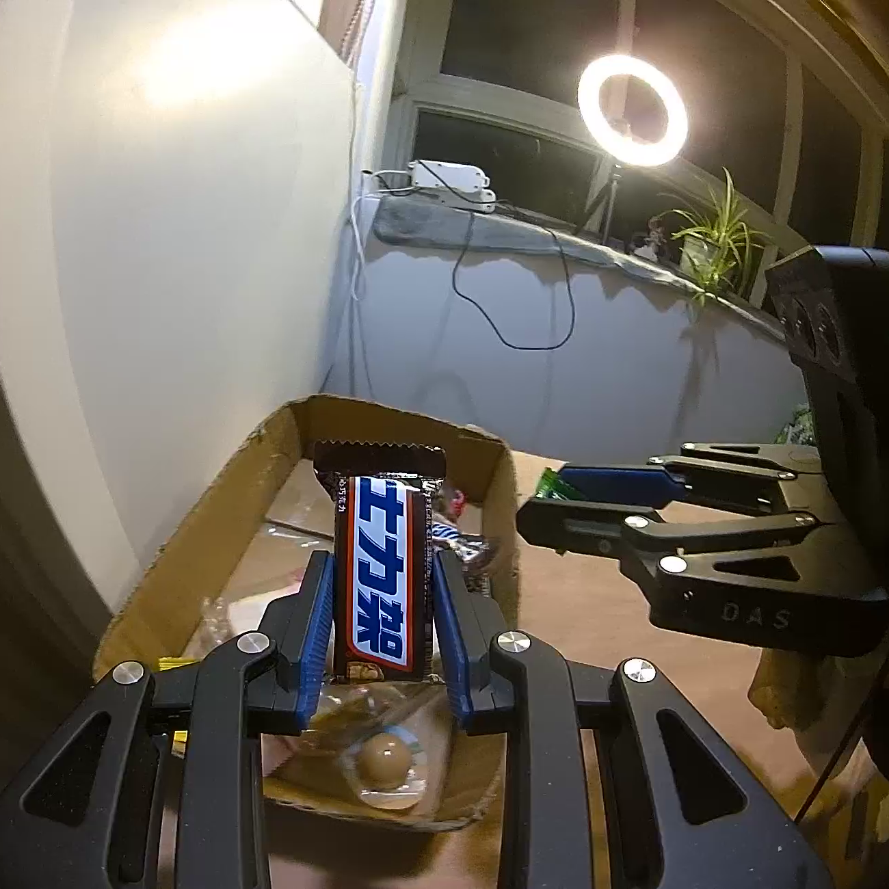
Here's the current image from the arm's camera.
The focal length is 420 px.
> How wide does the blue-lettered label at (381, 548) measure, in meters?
0.017 m
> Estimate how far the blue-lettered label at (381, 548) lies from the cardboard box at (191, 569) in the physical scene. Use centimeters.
14.0 cm
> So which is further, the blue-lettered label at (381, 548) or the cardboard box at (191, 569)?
the cardboard box
